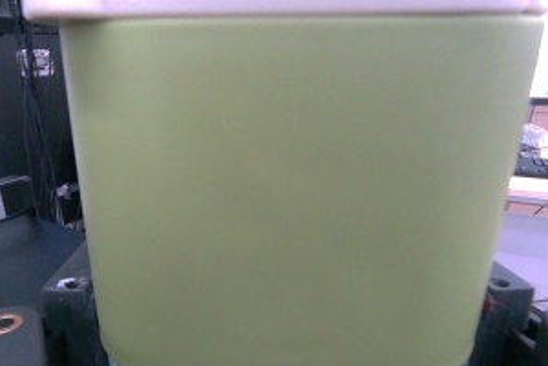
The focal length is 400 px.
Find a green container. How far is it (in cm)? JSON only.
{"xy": [296, 141], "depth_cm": 5.2}
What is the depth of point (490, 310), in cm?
7.5
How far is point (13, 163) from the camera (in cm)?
172.1
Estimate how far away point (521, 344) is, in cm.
7.3
